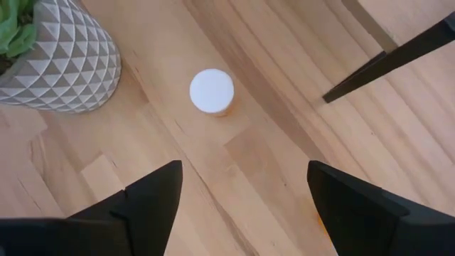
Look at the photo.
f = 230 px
Going to the black leg at x=438, y=35 after the potted plant at x=60, y=67, would the gripper head right or left?

right

If a strip of tape covers one side edge of the picture far enough to hide the black leg at x=438, y=35 but not the potted plant at x=60, y=67, which edge is it on: left or right?

right

Suppose we store range-from-camera for the potted plant at x=60, y=67 and the black leg at x=438, y=35. Which gets the minimum of the two ranges, the potted plant at x=60, y=67 or the black leg at x=438, y=35?

the black leg

